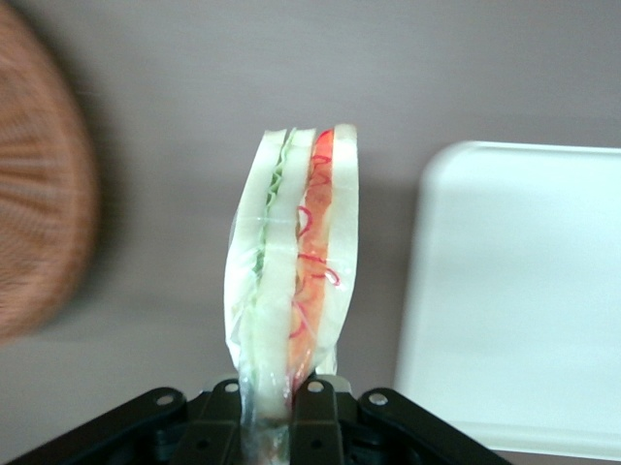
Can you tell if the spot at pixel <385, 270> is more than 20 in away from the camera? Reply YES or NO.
NO
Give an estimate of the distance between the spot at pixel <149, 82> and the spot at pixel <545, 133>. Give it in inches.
11.4 in
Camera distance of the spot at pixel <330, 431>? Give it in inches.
3.6 in
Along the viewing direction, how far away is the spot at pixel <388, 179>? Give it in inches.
11.2 in
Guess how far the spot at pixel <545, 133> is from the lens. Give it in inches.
10.5 in
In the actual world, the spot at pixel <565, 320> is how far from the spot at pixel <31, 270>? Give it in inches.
17.2 in
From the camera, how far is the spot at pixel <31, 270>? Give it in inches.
12.1 in
